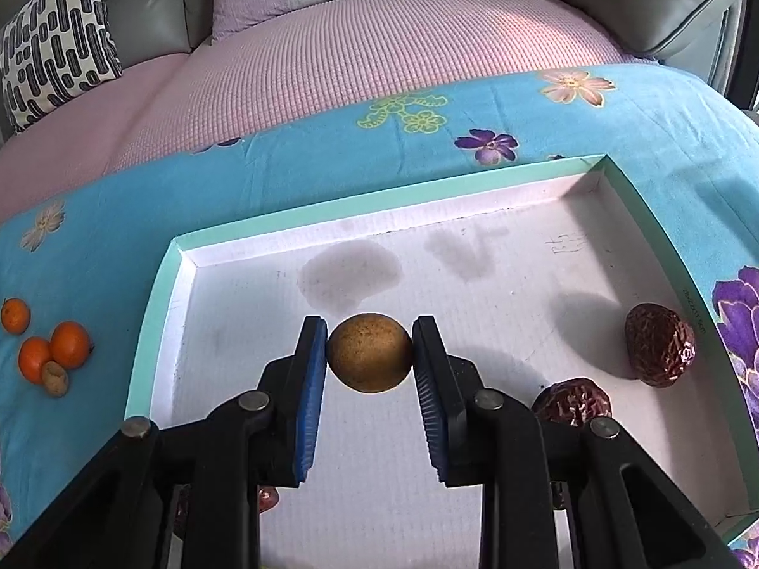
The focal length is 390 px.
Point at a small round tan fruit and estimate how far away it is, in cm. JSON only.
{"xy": [368, 348], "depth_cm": 11.0}
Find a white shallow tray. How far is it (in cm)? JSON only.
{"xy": [530, 277], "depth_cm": 20.2}
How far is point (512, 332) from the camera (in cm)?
18.3
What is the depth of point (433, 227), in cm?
24.0
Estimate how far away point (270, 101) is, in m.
0.42
